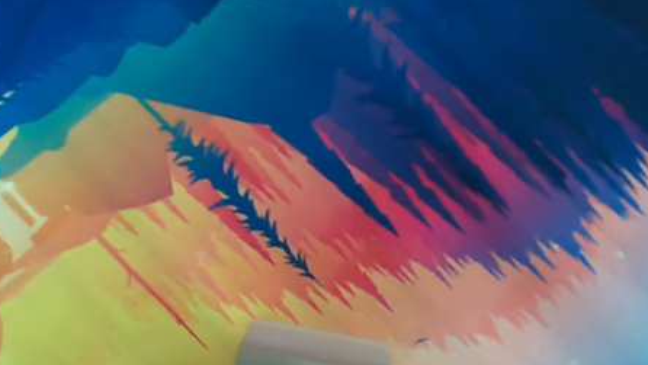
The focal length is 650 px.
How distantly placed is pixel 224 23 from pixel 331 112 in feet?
0.20

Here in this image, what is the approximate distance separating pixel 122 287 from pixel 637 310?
232mm

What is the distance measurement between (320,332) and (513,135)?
12.3 cm

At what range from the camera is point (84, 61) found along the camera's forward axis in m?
0.29

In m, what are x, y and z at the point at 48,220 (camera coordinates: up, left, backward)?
(-0.017, 0.125, -0.295)

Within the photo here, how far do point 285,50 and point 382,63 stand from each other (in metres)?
0.04

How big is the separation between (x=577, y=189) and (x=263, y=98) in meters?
0.15

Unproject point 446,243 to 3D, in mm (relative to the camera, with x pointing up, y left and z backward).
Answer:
(-28, -55, -296)

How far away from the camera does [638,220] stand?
11.65 inches

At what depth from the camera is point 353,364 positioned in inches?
10.86

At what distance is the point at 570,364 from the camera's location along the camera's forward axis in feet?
0.97

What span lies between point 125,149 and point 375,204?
0.12 meters

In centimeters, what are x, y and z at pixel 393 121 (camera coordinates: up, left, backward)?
(2.7, -3.1, -29.5)

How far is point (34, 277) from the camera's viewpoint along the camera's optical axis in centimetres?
29.5

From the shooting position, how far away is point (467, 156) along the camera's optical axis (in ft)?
0.97

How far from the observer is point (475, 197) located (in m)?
0.30

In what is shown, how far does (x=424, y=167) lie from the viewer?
296 mm

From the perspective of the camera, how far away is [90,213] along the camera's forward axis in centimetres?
29.5
